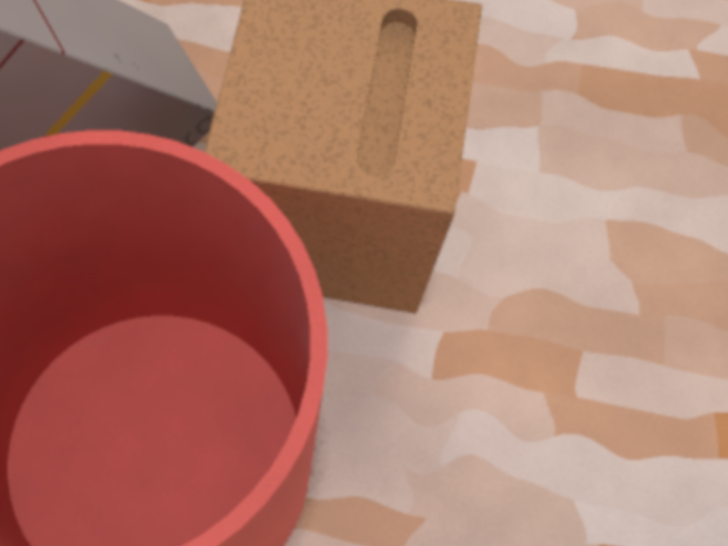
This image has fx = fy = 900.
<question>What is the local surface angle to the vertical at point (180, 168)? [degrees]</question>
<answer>1</answer>
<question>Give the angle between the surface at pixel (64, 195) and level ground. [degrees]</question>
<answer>90</answer>
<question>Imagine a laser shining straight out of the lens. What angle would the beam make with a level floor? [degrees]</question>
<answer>66</answer>
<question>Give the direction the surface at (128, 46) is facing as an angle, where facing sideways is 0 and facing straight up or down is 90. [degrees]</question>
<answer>35</answer>
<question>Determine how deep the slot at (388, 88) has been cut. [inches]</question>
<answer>0.2</answer>
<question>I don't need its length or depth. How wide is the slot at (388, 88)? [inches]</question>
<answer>0.4</answer>
